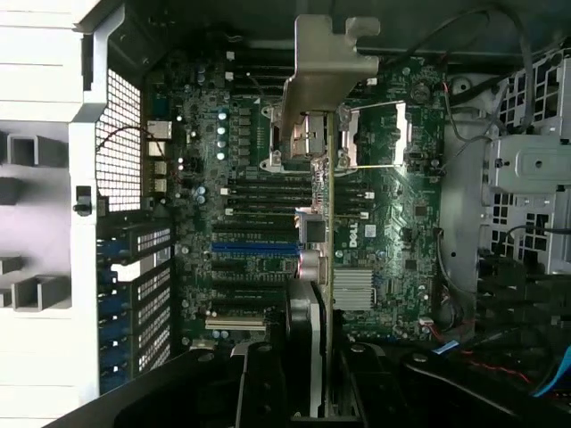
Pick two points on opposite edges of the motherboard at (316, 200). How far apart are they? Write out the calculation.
True span ~ 29.9 cm
Edge pixels: (156, 200), (439, 200)
Span in pixels = 439 - 156 = 283 px
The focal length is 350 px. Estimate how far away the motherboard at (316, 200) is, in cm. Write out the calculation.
Distance from the camera = focal length * true span / span in pixels = 350 * 29.9 / 283 = 37.0 cm
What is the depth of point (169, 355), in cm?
36.7
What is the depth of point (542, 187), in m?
0.298
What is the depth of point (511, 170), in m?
0.294
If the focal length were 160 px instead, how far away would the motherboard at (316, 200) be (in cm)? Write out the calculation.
Distance from the camera = focal length * true span / span in pixels = 160 * 29.9 / 283 = 16.9 cm
